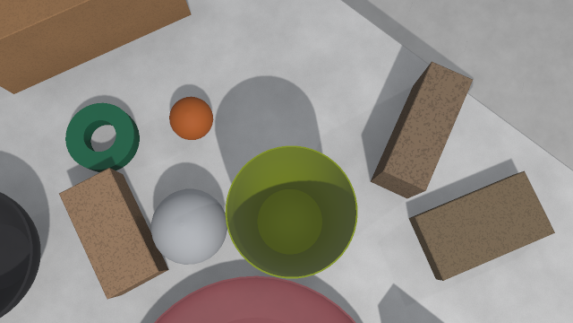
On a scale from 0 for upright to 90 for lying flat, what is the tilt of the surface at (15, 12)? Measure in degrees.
90
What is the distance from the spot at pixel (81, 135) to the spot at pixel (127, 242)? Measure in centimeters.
12.3
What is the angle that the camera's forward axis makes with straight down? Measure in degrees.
10
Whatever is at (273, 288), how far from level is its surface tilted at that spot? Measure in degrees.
30
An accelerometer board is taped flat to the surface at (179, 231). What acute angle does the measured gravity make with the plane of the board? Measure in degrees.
79
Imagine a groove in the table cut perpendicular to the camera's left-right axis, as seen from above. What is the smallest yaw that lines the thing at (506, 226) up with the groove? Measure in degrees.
67
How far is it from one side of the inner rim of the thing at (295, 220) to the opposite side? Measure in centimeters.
9.4
